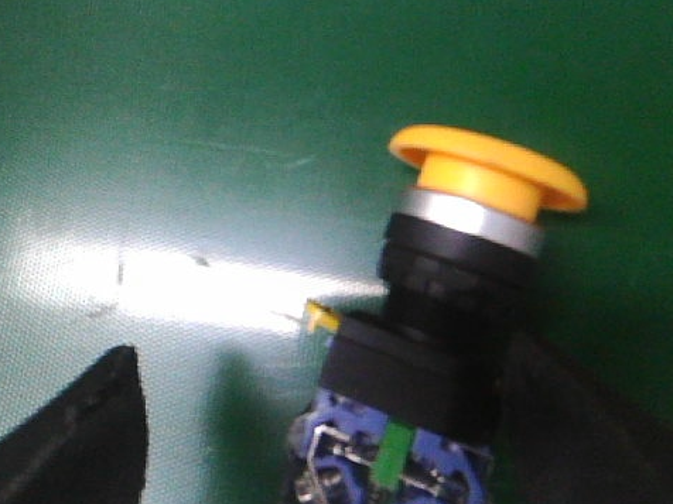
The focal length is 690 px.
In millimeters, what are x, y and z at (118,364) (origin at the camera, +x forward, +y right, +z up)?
(104, -32, -17)

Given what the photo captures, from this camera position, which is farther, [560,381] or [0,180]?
[0,180]

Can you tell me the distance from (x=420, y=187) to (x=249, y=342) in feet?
0.18

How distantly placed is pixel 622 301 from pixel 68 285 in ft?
0.41

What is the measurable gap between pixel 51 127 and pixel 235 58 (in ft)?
0.16

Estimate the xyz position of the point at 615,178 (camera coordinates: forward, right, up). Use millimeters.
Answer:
(154, 62, 16)

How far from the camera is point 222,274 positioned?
0.521 ft

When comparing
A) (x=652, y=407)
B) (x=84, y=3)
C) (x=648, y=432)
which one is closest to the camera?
(x=648, y=432)

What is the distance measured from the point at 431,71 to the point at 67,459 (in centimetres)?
11.4

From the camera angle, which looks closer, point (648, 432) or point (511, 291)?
point (648, 432)

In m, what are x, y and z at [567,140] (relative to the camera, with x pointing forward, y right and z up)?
(0.156, 0.052, 0.025)

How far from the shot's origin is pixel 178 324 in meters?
0.16

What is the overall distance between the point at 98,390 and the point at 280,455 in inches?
2.54

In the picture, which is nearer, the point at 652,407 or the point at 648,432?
the point at 648,432

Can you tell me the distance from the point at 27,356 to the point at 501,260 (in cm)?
10.8

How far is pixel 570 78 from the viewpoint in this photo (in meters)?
0.16

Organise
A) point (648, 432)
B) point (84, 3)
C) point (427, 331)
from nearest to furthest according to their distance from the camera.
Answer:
1. point (648, 432)
2. point (427, 331)
3. point (84, 3)

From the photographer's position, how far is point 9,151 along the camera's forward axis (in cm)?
16.7

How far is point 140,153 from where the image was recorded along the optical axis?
6.44 inches

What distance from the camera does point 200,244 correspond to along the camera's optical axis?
0.524ft

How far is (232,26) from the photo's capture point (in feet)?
0.54

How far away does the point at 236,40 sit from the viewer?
0.17 metres

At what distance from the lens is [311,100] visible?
0.16 metres
